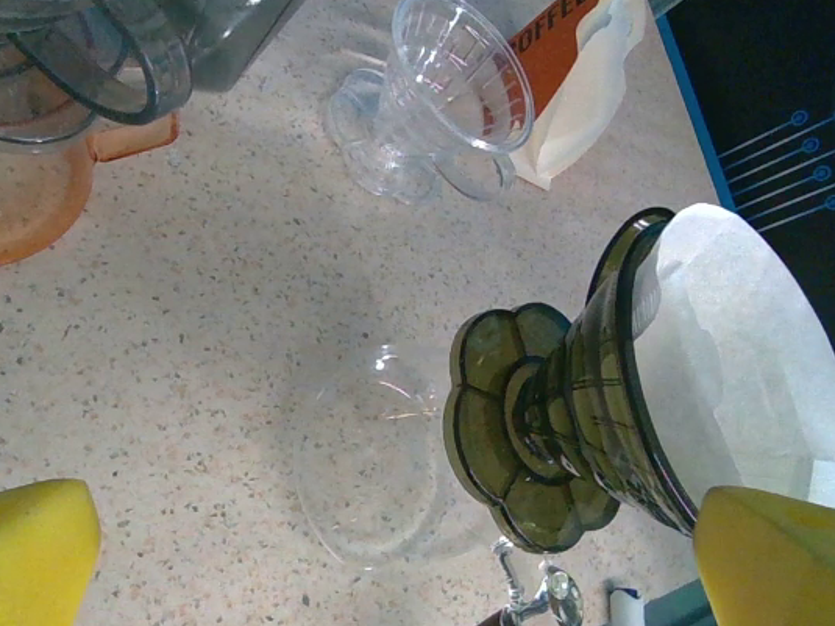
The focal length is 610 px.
If a cloth were dragged sideways across the view toward the right, which would be the final one it met, the coffee filter seen at (745, 327) or the green dripper seen at (557, 420)?
1. the coffee filter
2. the green dripper
Answer: 1.
From the viewpoint of someone facing the lens, which side is the green dripper seen at (557, 420) on when compared to the coffee filter seen at (745, 327), right or left?
1. left
2. right
Answer: 2.
